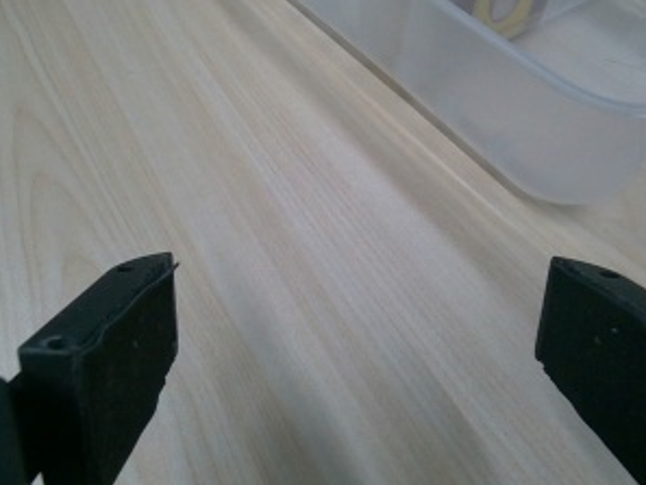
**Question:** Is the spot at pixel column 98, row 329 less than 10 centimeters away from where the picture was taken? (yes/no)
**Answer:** yes

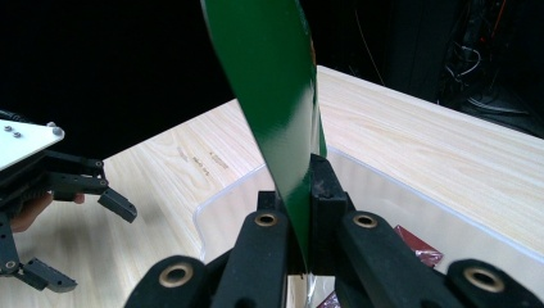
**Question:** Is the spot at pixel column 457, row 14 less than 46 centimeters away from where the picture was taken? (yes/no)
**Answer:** no

